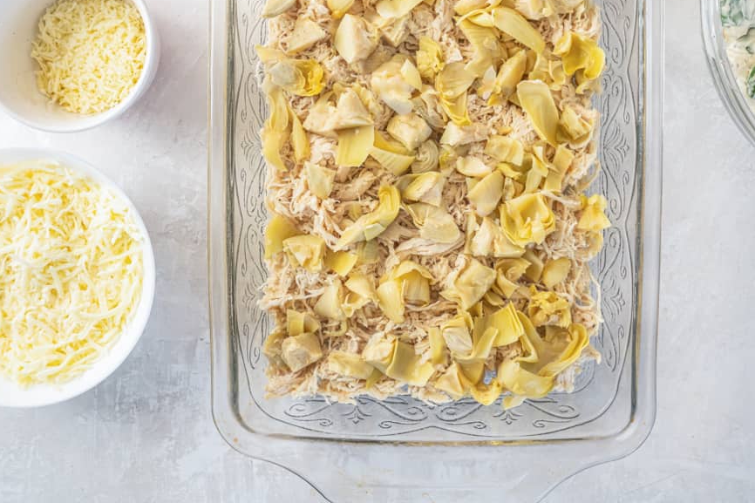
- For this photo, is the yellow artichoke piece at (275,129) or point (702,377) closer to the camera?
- The yellow artichoke piece at (275,129) is nearer.
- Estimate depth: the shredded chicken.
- Maybe 49.4 centimeters.
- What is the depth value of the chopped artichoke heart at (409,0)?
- 48.8 centimeters from the camera.
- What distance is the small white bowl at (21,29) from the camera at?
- About 52.6 centimeters from the camera.
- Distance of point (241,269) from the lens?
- The depth is 52.4 centimeters.
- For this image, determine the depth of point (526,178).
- It's roughly 49.2 centimeters from the lens.
